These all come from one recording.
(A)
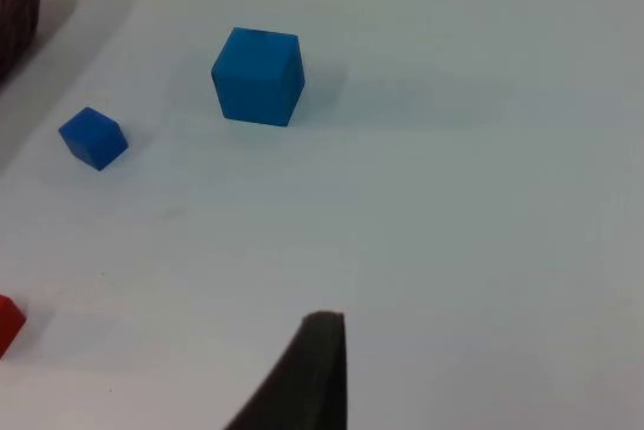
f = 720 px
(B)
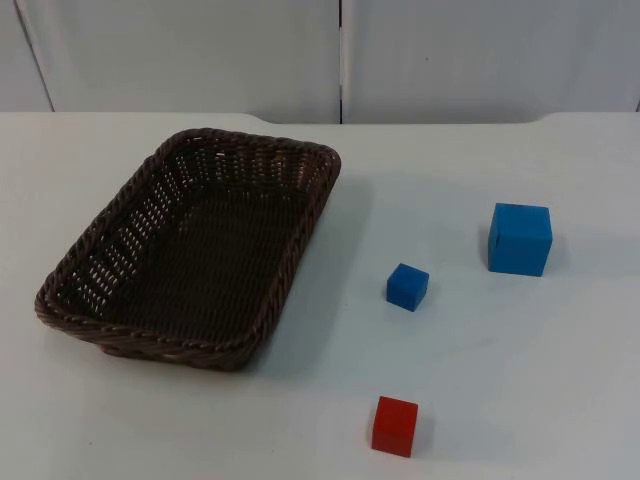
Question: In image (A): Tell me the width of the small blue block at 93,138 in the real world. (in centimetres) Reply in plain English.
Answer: The small blue block at 93,138 has a width of 3.9 centimetres.

